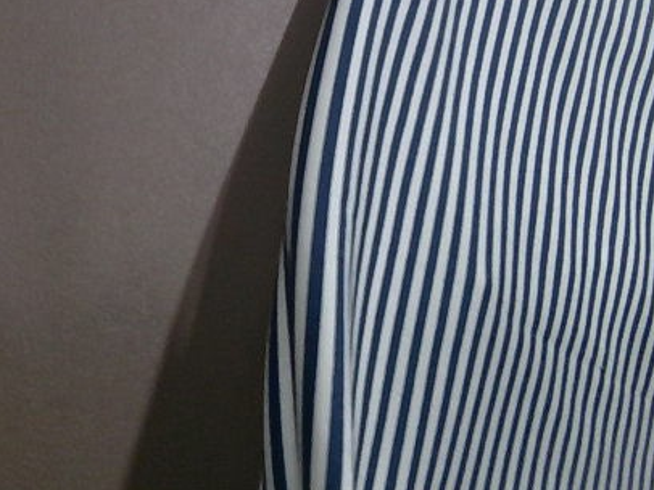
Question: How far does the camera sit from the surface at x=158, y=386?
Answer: 16.2 cm.

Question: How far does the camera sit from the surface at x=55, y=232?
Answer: 15.2 cm.

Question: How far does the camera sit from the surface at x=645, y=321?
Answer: 24.7 cm.

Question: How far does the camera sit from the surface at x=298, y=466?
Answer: 13.3 cm.

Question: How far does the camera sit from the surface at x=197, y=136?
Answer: 17.2 cm.

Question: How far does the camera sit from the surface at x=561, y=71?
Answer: 23.6 cm.

